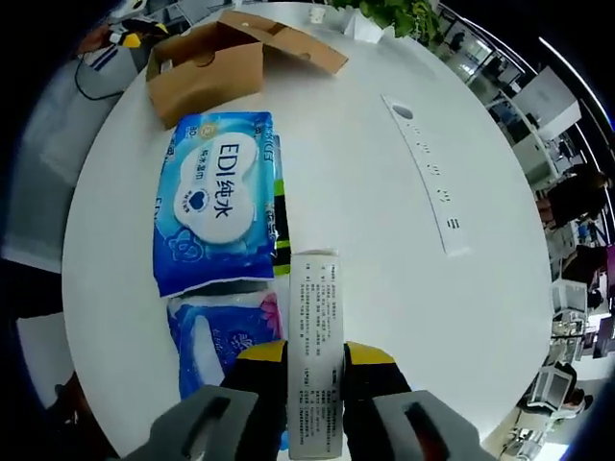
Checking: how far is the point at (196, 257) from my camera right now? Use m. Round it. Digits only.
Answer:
0.14
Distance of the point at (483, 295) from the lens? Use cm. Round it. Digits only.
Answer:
22
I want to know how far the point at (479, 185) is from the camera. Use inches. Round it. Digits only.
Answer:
11
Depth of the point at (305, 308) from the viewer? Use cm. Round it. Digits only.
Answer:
9
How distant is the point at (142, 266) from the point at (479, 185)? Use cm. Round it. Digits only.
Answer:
52
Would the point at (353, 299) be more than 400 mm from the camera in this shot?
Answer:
no
